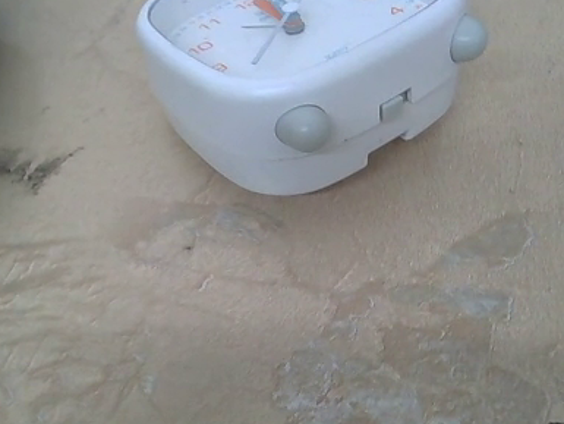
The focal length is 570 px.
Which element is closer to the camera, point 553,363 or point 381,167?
point 553,363

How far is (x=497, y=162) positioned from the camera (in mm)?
192

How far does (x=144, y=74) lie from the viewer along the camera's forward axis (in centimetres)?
23.3

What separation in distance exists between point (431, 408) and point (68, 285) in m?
0.110

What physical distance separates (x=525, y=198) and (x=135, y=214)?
12.4 centimetres

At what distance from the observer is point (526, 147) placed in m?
0.195

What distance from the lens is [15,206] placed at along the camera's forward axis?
0.193 meters

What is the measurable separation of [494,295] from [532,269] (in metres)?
0.015

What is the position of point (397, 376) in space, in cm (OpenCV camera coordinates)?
(3.0, 4.3, 14.8)

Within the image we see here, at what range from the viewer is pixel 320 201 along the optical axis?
0.611 feet

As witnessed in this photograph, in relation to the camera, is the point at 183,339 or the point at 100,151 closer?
the point at 183,339

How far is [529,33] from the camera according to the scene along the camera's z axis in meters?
0.233

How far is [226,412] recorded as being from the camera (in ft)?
0.474

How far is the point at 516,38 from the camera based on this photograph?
23.1 centimetres

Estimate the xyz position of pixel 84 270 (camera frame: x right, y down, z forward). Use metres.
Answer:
(-0.062, 0.018, 0.174)

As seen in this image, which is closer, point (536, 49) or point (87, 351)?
point (87, 351)

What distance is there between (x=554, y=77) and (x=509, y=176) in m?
0.054

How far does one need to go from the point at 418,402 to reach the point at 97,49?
0.193 metres

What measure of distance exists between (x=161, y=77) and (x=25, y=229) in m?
0.070

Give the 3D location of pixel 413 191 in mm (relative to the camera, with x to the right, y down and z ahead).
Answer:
(42, -6, 186)

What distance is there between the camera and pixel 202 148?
175mm
